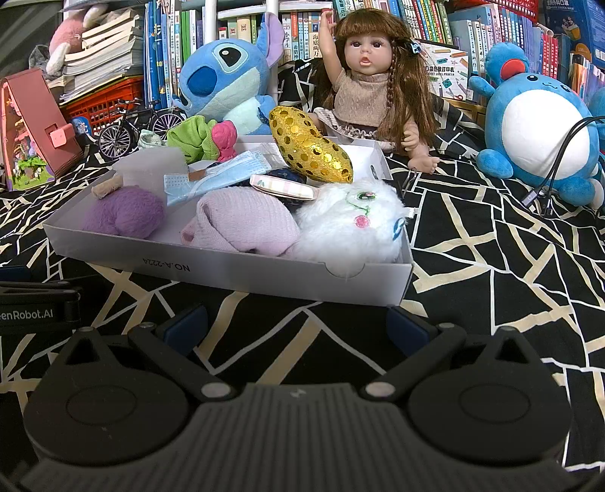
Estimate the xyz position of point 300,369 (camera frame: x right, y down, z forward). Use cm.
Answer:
(0.0, 6.3, 13.0)

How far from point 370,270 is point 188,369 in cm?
10.5

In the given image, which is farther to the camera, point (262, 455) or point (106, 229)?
point (106, 229)

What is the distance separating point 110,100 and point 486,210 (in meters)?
0.641

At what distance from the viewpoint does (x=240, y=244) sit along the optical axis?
165 mm

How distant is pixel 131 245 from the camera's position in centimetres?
16.4

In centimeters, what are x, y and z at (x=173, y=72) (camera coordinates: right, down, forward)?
(-23.3, -31.5, 41.8)

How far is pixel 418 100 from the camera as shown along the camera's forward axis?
0.317 m

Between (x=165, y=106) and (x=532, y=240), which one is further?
(x=165, y=106)

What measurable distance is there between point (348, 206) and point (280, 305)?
0.072 m

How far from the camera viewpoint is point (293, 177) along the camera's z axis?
208 millimetres

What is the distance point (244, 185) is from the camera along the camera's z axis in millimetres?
192

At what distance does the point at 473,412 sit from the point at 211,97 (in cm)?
40.8

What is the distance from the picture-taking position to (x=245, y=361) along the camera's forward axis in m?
0.132

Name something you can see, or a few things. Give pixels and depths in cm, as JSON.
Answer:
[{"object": "blue face-mask packet", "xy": [217, 178], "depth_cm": 18.5}, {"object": "white furry toy", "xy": [350, 225], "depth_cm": 15.7}, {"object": "gold sequinned cushion", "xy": [310, 150], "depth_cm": 19.3}]

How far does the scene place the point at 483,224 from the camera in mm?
232

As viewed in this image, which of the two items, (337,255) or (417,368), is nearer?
(417,368)

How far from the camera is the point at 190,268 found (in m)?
0.166
